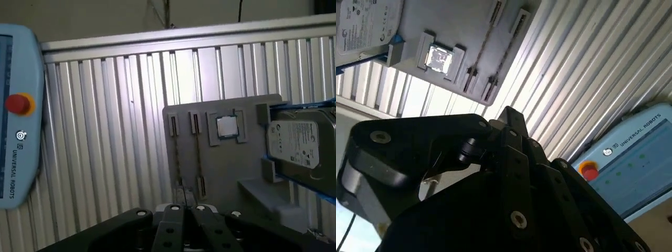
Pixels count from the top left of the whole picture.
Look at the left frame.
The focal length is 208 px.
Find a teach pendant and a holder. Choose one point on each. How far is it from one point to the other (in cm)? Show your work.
Teach pendant: at (15, 131), depth: about 32.6 cm
Holder: at (220, 168), depth: about 35.7 cm
Gap across the image: about 33.9 cm
Depth gap = 35.7 - 32.6 = 3.1 cm
Total distance = sqrt(gap across the image^2 + depth gap^2) = sqrt(33.9^2 + 3.1^2) = 34.0 cm
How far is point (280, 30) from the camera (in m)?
0.354
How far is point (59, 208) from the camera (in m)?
0.366
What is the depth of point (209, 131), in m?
0.344
